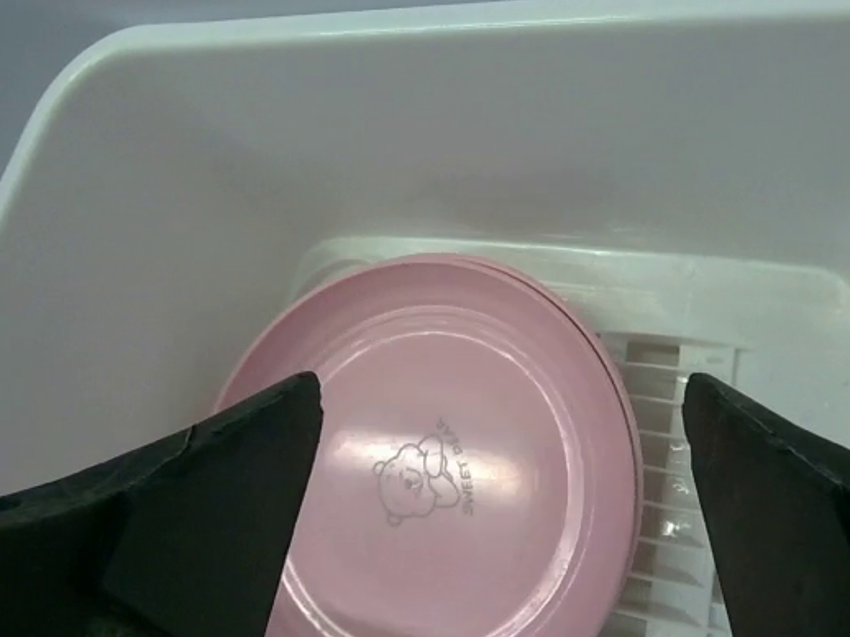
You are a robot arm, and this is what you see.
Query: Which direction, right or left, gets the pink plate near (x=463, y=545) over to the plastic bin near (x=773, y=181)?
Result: Right
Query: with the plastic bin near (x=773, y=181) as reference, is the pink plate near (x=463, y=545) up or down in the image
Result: Down
